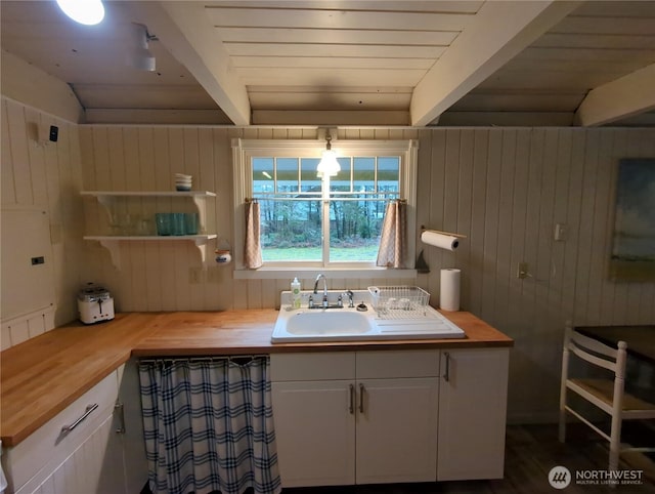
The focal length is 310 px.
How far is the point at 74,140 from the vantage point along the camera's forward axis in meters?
1.96

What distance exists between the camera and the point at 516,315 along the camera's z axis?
223 centimetres

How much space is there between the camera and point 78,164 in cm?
200

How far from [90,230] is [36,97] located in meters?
0.78

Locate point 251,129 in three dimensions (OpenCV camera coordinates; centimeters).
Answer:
(-51, -78, 210)

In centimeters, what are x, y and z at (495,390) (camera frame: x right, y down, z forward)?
(90, 77, 167)

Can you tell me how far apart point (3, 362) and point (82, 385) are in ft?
1.80

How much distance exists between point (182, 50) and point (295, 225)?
49.5 inches

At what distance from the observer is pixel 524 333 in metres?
2.24

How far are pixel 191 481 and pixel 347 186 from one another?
6.43 ft

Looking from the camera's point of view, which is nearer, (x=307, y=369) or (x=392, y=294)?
(x=307, y=369)

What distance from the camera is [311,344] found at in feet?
5.19

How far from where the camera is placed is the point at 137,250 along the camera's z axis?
2.10m

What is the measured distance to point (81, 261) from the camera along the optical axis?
2039mm

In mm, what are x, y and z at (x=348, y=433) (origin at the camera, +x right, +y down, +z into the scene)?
(110, 971, 1638)

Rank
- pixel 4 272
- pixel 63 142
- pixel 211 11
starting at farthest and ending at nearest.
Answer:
pixel 63 142, pixel 4 272, pixel 211 11

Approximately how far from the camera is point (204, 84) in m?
1.43

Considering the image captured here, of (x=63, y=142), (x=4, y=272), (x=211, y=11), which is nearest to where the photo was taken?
(x=211, y=11)

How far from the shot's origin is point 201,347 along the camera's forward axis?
1559mm

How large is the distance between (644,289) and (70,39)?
3752mm

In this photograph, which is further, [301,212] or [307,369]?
[301,212]

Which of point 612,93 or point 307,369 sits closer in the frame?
point 307,369

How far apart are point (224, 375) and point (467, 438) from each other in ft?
4.37
